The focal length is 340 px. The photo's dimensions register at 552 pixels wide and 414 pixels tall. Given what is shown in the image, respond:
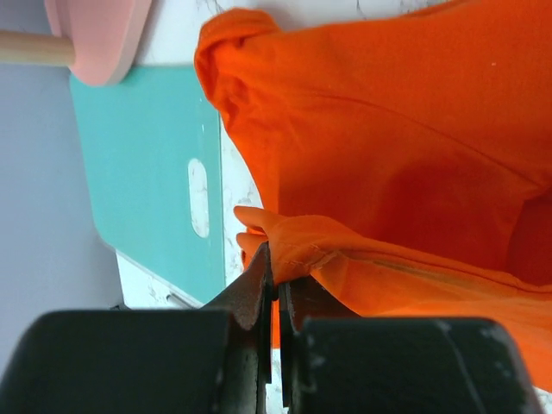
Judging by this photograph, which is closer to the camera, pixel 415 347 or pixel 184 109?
pixel 415 347

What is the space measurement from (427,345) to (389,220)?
0.590ft

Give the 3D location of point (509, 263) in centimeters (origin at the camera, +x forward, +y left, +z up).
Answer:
(17.5, -11.9, -2.9)

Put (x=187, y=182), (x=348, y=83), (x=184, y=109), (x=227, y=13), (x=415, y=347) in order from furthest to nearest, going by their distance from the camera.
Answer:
(x=187, y=182), (x=184, y=109), (x=227, y=13), (x=348, y=83), (x=415, y=347)

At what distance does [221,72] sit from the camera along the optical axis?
0.229 metres

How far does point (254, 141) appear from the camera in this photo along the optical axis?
24.8 centimetres

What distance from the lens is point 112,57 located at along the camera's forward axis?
0.328m

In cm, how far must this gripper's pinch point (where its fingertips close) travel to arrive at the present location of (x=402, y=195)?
9.0

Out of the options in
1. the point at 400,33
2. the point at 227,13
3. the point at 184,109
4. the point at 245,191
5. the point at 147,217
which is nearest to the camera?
the point at 400,33

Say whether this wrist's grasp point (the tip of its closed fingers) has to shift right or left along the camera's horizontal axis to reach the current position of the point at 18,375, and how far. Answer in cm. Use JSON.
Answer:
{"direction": "left", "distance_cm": 2.2}

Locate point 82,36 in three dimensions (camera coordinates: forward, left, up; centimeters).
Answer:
(35.4, 21.0, 18.2)

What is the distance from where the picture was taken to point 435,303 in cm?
16.0

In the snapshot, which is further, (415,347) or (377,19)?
(377,19)

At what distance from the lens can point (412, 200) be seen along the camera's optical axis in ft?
0.640

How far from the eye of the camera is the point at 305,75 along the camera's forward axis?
0.200 metres

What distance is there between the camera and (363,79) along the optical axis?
18.7 cm

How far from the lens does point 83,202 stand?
51.7 cm

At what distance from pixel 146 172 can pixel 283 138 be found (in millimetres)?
232

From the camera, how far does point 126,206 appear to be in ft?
1.484

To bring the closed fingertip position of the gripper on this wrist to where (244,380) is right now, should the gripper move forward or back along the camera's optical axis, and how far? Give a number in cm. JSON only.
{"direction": "back", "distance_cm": 9.7}

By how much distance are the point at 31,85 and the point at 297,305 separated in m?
0.511

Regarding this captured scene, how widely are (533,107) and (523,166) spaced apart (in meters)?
0.028

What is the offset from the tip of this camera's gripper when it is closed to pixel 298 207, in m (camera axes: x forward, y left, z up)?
(0.082, -0.014, 0.019)

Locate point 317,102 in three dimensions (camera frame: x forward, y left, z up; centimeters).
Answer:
(20.4, -2.2, 6.4)

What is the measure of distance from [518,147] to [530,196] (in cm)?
2.5
